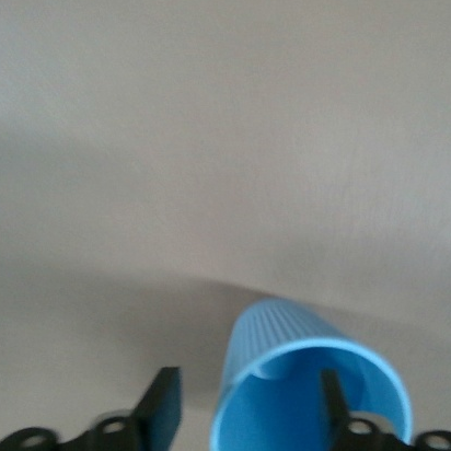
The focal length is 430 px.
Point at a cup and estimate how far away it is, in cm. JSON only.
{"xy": [268, 444], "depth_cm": 19.5}
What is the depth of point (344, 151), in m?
0.258
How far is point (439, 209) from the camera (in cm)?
27.1
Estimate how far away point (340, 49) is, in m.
0.249
